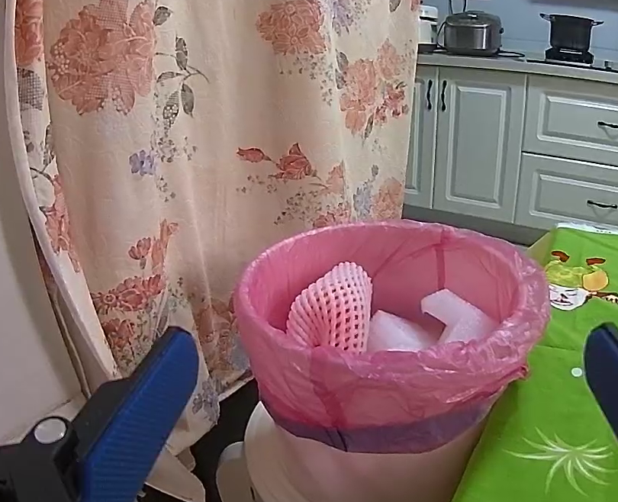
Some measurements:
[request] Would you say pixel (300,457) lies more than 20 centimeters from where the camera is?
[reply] yes
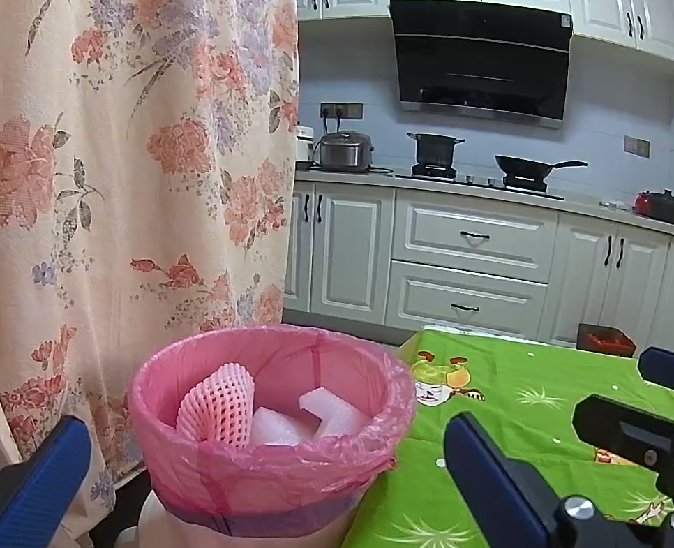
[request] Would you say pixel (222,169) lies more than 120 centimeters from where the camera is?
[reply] no
